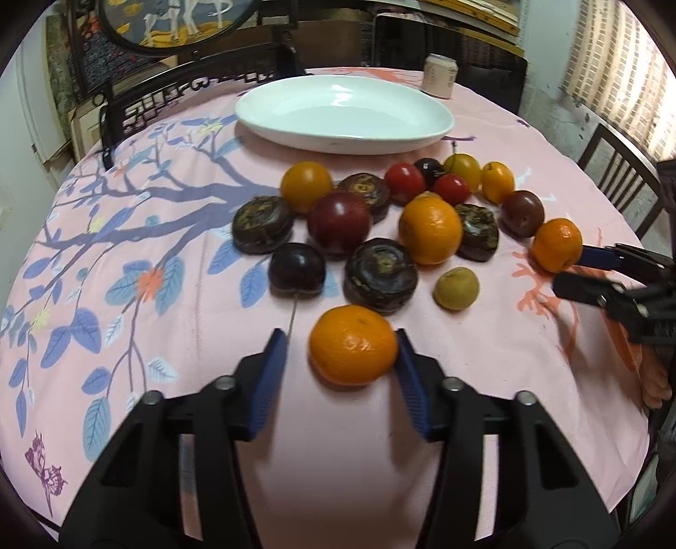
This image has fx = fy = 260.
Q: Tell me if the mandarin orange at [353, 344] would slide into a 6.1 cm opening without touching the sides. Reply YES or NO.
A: YES
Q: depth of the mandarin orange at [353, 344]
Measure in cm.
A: 9.9 cm
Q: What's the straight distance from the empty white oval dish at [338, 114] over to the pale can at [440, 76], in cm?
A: 27.1 cm
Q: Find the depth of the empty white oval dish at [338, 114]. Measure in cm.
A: 28.6 cm
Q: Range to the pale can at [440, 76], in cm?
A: 36.6 cm
